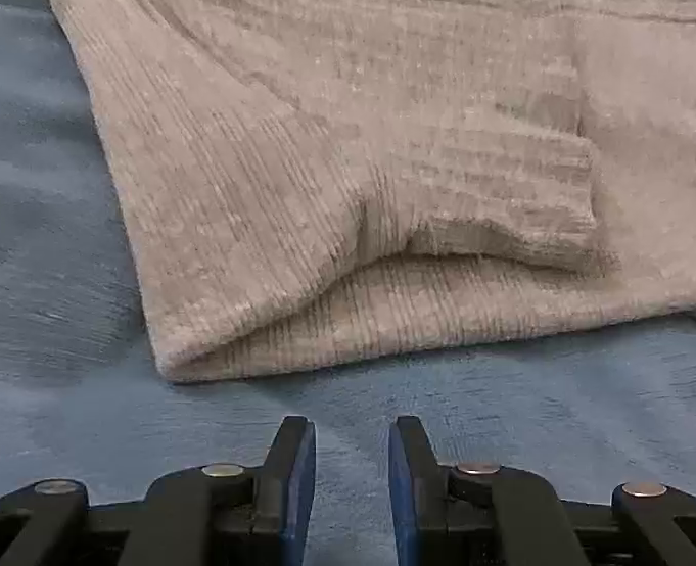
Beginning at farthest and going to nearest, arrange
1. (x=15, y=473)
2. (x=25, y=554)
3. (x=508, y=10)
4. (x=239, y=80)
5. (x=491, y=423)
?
(x=508, y=10) → (x=239, y=80) → (x=491, y=423) → (x=15, y=473) → (x=25, y=554)

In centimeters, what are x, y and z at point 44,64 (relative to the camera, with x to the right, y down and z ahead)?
(-12.1, -8.6, 27.9)

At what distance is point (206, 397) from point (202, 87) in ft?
0.38

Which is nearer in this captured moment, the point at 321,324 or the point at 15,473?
the point at 15,473

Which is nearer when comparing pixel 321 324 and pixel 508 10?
pixel 321 324

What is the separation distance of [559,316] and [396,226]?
0.203 ft

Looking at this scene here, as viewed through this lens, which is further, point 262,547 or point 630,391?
point 630,391

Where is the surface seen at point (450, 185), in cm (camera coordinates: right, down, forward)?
(3.5, -3.4, 26.3)

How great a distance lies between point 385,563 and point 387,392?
58mm

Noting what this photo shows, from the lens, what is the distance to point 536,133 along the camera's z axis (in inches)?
11.48

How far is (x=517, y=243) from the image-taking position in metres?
0.26

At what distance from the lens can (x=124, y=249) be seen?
0.791ft

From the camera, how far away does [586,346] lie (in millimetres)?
249

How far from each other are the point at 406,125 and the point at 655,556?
8.72 inches

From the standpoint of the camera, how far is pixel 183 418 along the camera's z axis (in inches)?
8.41

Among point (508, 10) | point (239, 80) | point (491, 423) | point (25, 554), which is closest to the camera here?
point (25, 554)

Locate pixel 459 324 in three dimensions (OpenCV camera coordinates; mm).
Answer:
(36, 13, 243)

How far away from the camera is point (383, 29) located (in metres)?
0.32

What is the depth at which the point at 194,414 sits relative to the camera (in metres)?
0.21

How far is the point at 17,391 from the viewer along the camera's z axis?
0.657 ft

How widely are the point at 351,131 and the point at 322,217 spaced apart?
4.3 centimetres

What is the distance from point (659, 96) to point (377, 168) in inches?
6.40

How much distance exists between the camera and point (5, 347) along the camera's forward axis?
0.21m
